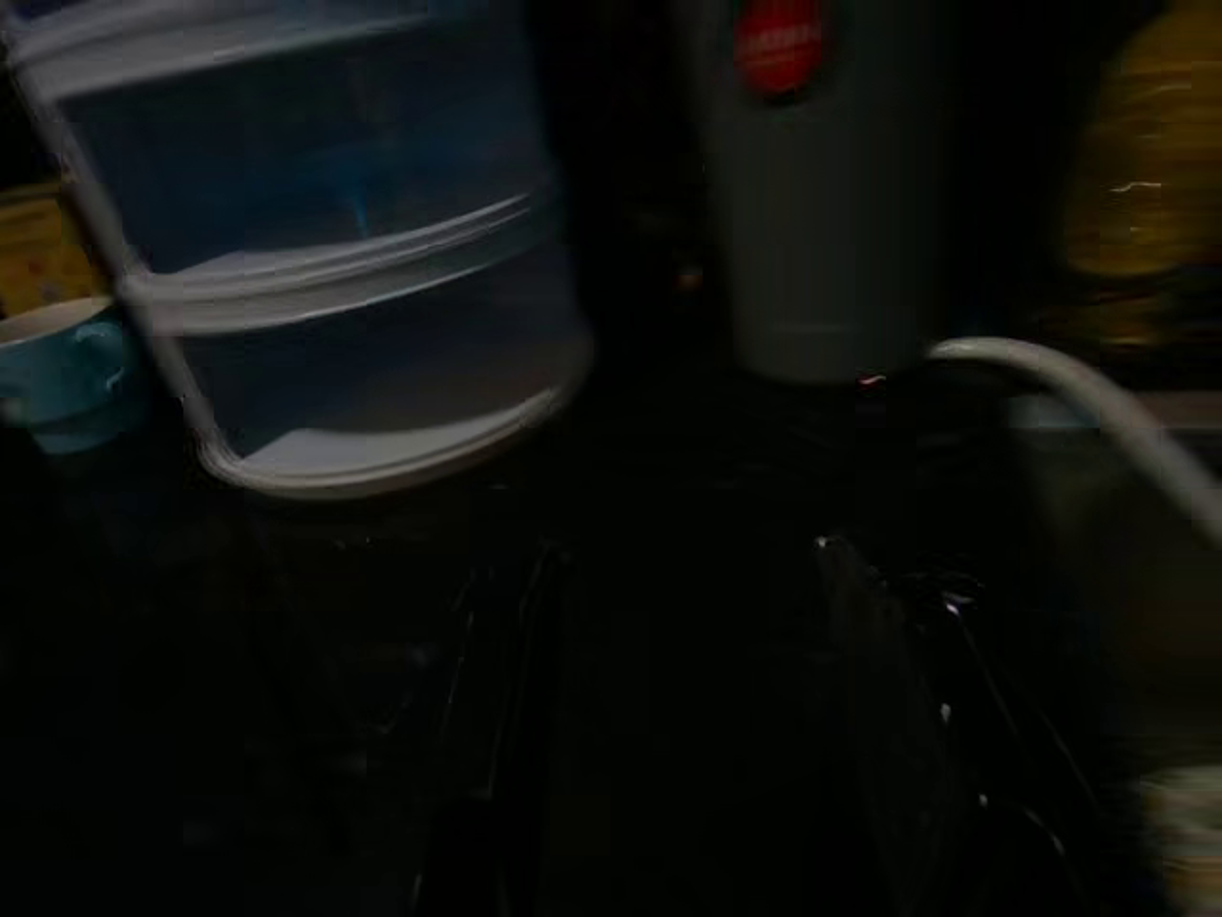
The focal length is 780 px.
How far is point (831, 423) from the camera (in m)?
0.366
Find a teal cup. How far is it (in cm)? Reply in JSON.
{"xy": [67, 373], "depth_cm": 47.1}
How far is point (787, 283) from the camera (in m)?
0.370
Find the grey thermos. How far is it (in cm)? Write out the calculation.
Position in the image: (821, 193)
Opposite edges: (709, 191), (946, 191)
Span in pixels = 946 - 709 = 237 px
Actual span: about 10.9 cm
Distance = focal length * actual span / span in pixels = 780 * 10.9 / 237 = 35.9 cm
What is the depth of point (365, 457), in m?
0.386
